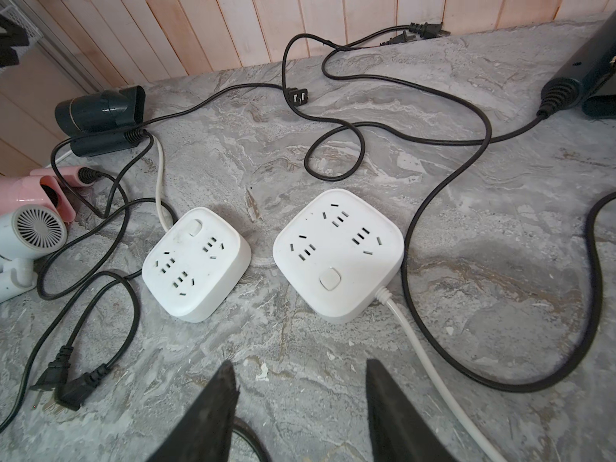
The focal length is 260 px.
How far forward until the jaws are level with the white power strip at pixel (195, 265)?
Around 15.5cm to go.

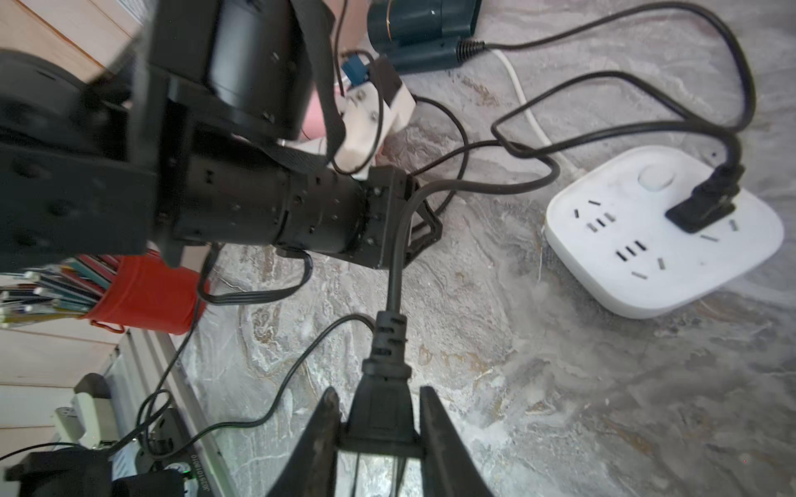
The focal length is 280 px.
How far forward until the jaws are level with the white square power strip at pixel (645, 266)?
Around 9.1cm to go.

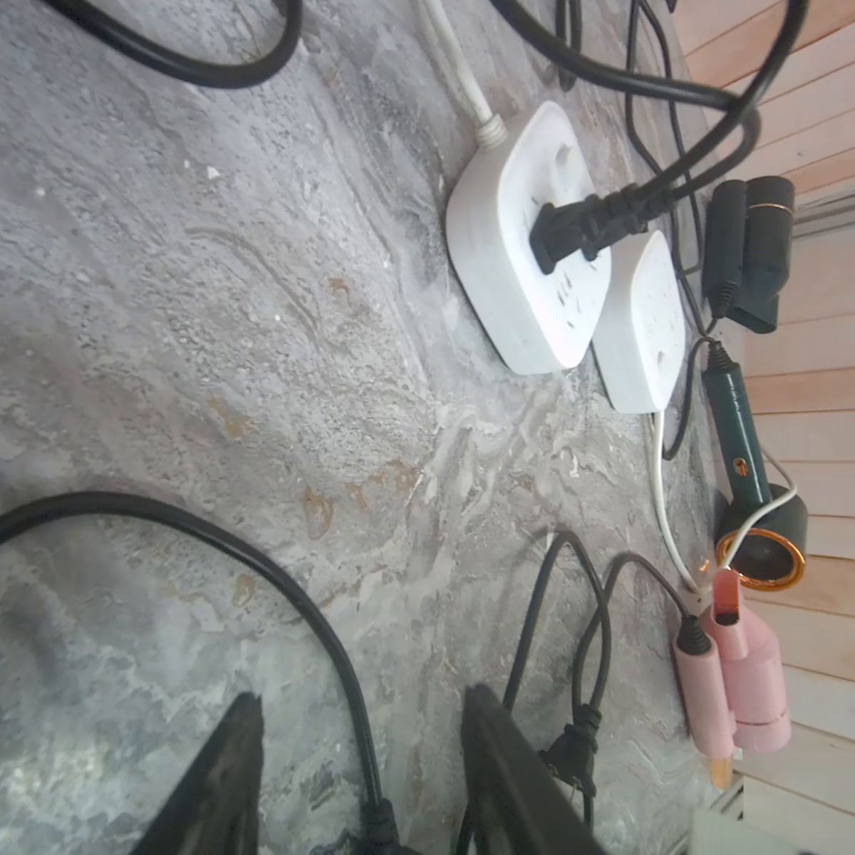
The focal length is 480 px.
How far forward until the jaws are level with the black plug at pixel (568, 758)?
Around 8.9cm to go.

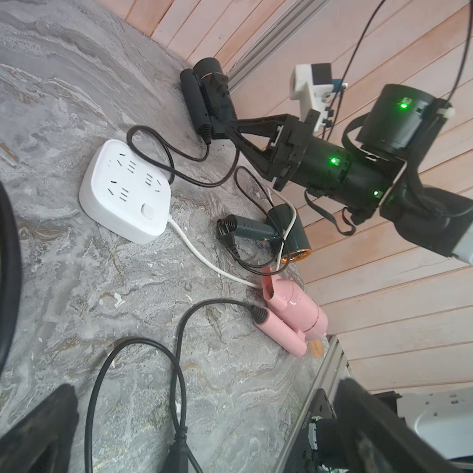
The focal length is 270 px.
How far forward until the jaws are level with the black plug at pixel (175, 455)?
Around 6.8cm to go.

